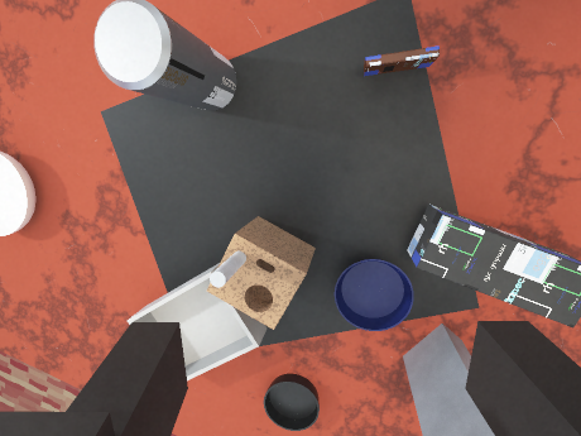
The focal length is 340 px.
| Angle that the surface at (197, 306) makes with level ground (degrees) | 0 |
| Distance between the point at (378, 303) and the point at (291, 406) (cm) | 16 |
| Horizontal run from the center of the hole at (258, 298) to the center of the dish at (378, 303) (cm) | 10 |
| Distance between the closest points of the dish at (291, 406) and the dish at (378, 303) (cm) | 9 |
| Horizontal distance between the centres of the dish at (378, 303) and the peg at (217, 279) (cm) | 13 |
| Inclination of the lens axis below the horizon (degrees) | 75 |
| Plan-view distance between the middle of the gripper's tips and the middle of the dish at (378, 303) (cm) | 9 |
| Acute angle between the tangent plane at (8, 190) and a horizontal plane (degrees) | 0 |
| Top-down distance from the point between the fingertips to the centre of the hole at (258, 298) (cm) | 9 |
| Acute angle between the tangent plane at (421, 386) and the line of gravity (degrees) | 0 |
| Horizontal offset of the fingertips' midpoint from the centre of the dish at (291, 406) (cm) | 22 |
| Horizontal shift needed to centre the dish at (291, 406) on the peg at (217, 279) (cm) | 19 |
